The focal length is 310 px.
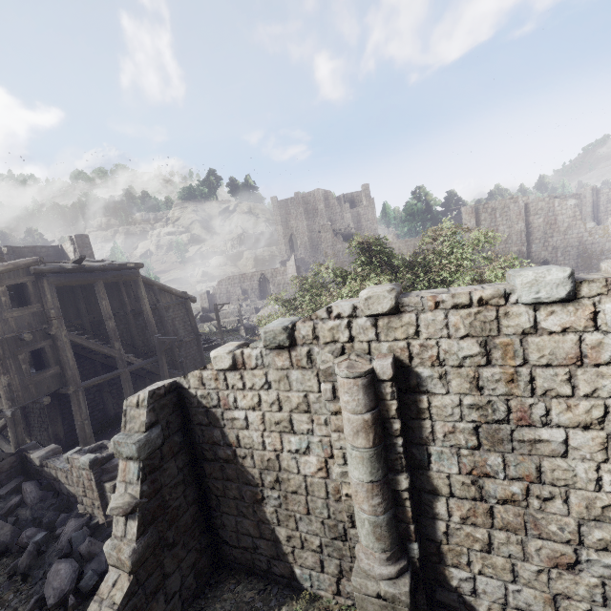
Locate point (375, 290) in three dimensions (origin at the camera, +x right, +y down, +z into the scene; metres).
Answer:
(1.18, -0.25, 5.15)

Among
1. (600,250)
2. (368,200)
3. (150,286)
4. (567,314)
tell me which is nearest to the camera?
(567,314)

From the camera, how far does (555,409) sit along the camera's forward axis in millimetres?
4469

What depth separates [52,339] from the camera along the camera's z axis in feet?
44.8

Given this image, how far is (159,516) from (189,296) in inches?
723

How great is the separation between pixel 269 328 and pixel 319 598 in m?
6.30

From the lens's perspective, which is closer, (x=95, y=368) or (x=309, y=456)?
(x=309, y=456)

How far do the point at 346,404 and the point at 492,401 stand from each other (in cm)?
228

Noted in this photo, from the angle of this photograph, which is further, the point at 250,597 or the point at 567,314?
the point at 250,597

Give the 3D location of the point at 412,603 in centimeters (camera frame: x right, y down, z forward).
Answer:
(186, 517, 529)

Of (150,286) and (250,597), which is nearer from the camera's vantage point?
(250,597)

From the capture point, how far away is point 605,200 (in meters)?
39.8

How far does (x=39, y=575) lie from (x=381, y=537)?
999 cm

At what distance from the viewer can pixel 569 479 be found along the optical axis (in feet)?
14.9

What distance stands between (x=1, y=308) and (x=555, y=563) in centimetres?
1816

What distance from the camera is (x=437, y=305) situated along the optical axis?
4859 mm

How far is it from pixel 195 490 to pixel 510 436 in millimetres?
7151

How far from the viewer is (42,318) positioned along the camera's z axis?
13422mm

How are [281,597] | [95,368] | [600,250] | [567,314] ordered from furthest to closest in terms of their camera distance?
[600,250] → [95,368] → [281,597] → [567,314]

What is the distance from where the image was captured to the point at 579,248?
3466cm

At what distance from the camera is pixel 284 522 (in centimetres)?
696

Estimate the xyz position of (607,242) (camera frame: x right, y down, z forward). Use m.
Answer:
(33.13, -6.96, 33.50)

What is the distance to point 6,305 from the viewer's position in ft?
40.4
